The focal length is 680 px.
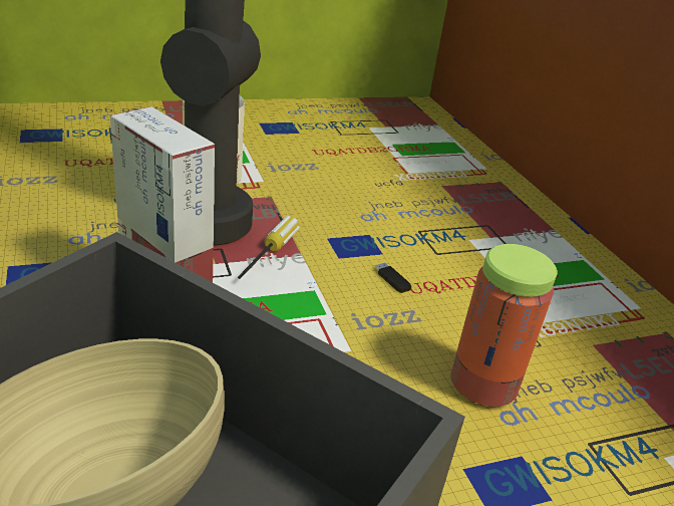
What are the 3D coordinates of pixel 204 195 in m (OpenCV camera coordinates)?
(-0.110, -0.048, 0.556)

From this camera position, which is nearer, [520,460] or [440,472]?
[440,472]

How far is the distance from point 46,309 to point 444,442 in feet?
0.967

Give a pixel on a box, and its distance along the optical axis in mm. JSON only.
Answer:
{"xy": [164, 187], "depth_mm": 537}

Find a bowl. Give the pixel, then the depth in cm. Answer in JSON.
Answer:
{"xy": [97, 429], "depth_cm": 46.5}

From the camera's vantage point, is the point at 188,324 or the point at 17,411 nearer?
the point at 17,411

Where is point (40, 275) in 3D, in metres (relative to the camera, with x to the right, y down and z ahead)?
(-0.207, 0.016, 0.470)

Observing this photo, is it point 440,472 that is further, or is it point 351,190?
point 351,190

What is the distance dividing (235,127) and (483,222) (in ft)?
1.123

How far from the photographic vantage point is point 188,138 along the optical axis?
541mm

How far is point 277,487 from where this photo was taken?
48.5 centimetres

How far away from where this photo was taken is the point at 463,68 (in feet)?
3.645

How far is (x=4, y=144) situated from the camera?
0.890m

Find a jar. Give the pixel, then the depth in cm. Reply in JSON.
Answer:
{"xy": [502, 323], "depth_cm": 52.7}

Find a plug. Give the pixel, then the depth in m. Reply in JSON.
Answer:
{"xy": [393, 278], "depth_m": 0.714}

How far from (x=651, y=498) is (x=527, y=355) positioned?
139mm

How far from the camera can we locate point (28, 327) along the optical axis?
47.5 centimetres

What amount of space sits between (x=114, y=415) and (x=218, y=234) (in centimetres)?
29.5

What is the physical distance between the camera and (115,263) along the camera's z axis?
52.5cm

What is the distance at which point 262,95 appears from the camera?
1.124m

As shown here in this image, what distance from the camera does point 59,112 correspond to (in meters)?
0.992
